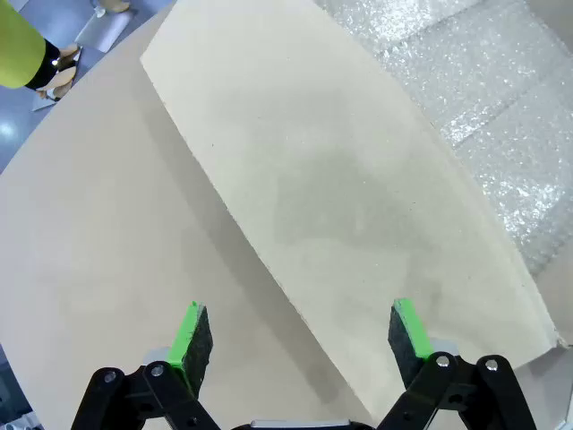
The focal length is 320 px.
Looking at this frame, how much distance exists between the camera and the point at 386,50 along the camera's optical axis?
23.6 cm

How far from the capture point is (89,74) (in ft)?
0.977

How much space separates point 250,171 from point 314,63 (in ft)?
0.249

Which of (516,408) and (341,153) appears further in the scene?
(341,153)

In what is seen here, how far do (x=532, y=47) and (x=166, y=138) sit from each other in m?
0.362

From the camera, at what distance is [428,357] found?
0.095 m

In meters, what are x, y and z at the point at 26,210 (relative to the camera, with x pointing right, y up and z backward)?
(-0.304, 0.010, -0.294)

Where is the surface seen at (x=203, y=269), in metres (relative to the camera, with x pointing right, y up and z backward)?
(-0.067, -0.040, -0.255)

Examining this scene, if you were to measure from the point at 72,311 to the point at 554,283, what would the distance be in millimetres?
451

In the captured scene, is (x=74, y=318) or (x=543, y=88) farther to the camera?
(x=74, y=318)

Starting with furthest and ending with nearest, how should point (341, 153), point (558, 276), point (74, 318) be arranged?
point (74, 318) → point (558, 276) → point (341, 153)

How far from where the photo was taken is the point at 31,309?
280 mm

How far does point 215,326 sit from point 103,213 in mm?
150

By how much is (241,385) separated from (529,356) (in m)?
0.211

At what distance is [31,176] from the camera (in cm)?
29.7

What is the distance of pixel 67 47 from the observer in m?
1.195

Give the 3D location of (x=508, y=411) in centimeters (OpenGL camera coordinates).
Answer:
(6.3, -5.4, -6.4)

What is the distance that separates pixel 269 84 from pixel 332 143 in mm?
54

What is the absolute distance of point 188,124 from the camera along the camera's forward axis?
0.220 metres

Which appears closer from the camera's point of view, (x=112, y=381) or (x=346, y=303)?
(x=112, y=381)

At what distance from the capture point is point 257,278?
0.248 metres

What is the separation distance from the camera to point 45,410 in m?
0.266

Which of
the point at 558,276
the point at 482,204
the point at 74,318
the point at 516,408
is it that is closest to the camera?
the point at 516,408
